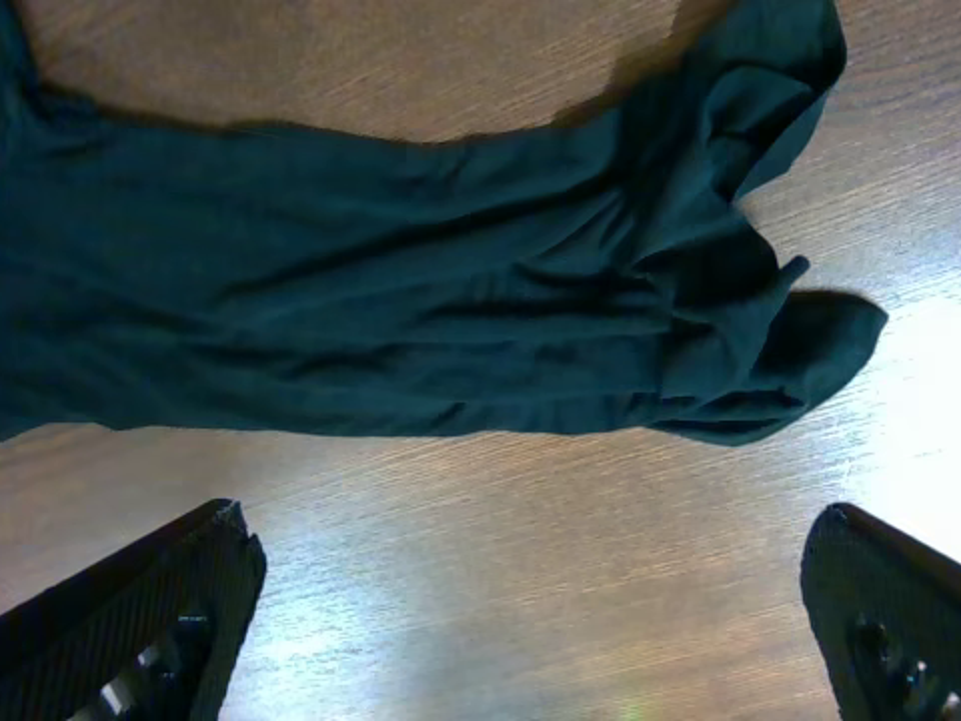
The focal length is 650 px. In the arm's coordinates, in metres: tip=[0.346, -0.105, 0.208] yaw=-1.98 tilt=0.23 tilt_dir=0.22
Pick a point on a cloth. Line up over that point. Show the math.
Cloth: at (265, 277)
Where the gripper would land: (593, 325)
Error right in the picture: about -0.163 m
Error up in the picture: about 0.017 m
Picture right, in the arm's axes = (cos(yaw), sin(yaw)) = (cos(-1.98), sin(-1.98)) = (-0.398, -0.917)
Picture up, in the arm's axes = (-sin(yaw), cos(yaw)) = (0.917, -0.398)
Move = error right * picture right + error up * picture up = -0.163 * (-0.398, -0.917) + 0.017 * (0.917, -0.398) = (0.080, 0.143) m
Goal = tip + move = (0.346, -0.105) + (0.080, 0.143) = (0.426, 0.038) m
Distance to move = sqrt(0.080^2 + 0.143^2) = 0.164 m
Lined up before the move (within 0.02 m)? 0.164 >= 0.02, so no
